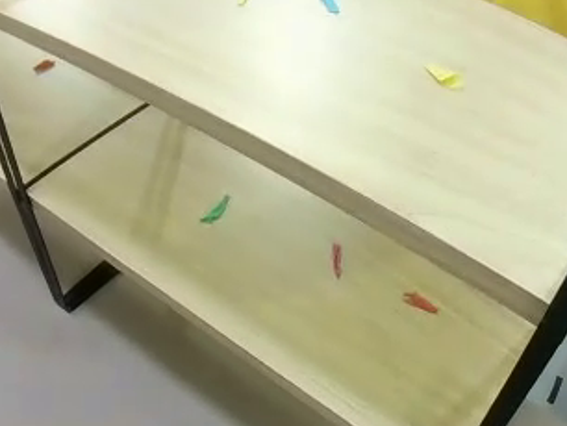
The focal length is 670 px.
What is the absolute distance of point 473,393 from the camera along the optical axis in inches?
15.64

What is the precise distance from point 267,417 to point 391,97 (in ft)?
1.134

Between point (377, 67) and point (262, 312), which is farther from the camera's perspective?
point (262, 312)

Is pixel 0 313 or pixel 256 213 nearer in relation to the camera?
pixel 256 213

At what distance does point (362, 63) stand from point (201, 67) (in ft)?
0.261

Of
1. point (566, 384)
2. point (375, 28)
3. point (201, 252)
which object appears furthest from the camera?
point (566, 384)

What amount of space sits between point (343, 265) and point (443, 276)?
0.236ft

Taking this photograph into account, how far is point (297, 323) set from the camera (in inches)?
17.13

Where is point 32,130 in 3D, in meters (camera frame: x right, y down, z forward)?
(-0.227, -0.080, 0.579)

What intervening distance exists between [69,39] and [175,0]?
0.216 ft

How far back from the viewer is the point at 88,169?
0.539 m

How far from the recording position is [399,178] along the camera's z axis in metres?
0.273

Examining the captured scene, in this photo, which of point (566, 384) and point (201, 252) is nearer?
point (201, 252)

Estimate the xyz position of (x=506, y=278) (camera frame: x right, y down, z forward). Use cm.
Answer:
(8.3, 2.3, 23.8)

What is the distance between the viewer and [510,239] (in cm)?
25.1

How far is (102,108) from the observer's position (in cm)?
60.2

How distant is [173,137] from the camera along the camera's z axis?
568mm

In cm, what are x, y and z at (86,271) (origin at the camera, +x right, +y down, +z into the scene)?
(-20.4, 5.7, 67.0)

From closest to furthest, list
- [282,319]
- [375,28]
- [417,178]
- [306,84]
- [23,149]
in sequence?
[417,178]
[306,84]
[375,28]
[282,319]
[23,149]

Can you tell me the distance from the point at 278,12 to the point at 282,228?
180 mm

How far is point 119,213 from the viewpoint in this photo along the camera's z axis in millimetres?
504

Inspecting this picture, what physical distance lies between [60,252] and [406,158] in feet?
1.650

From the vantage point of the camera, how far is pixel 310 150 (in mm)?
282
